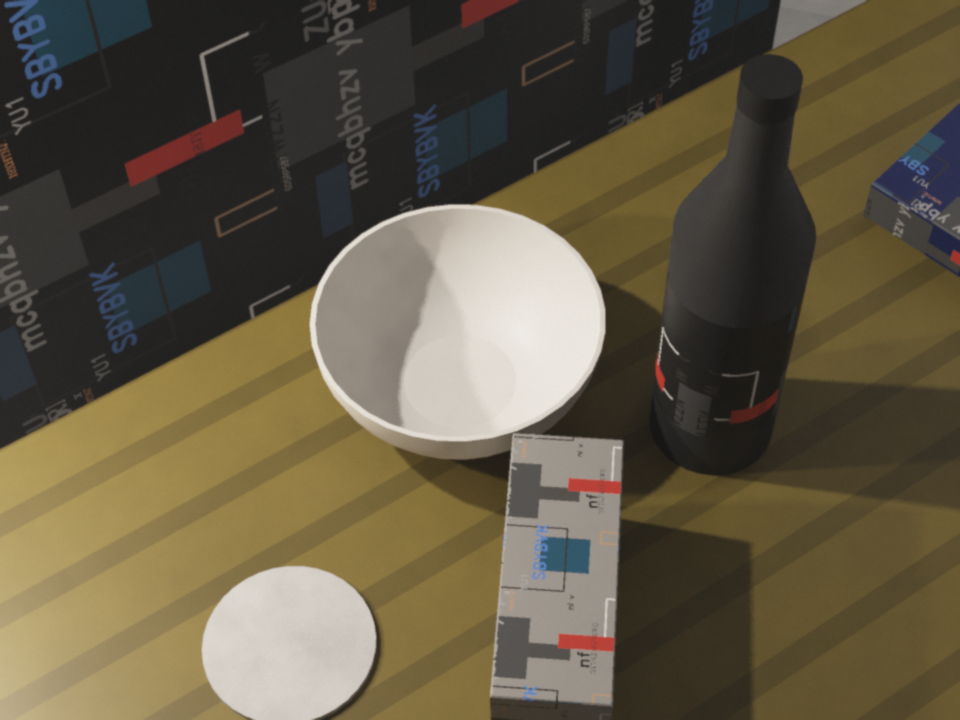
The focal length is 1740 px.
the surface at (663, 236) z distance from camera	116.4 cm
more remote of the bowl @ (457, 329) and the bottle @ (735, 286)	The bowl
camera distance the surface at (675, 176) minus the box @ (558, 580)	27.7 cm
the coaster @ (289, 645) depth estimate	98.7 cm
